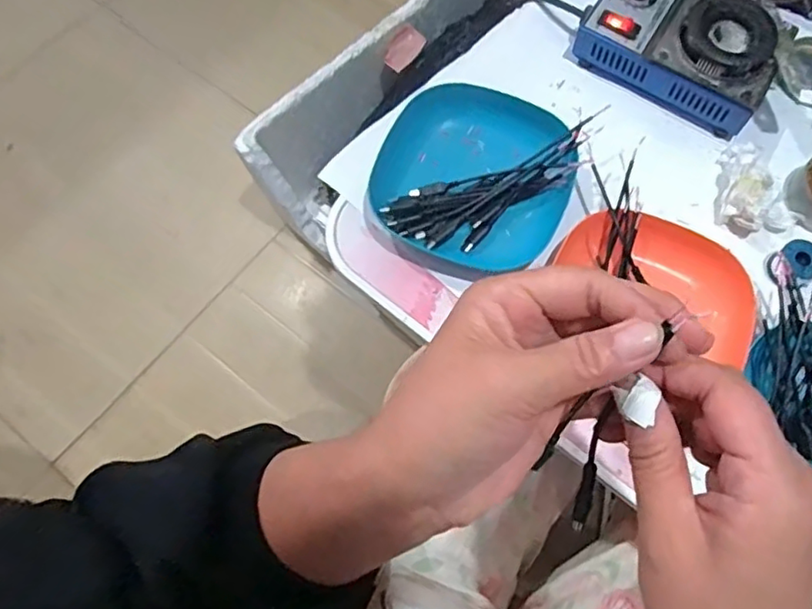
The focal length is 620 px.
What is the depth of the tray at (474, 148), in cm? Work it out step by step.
Edges: (380, 146), (562, 218)
Actual size ≈ 14.6 cm
Apparent size = sqrt((562 - 380)^2 + (218 - 146)^2) = 196 px
Distance = focal length * actual size / apparent size = 620 * 14.6 / 196 = 46.2 cm
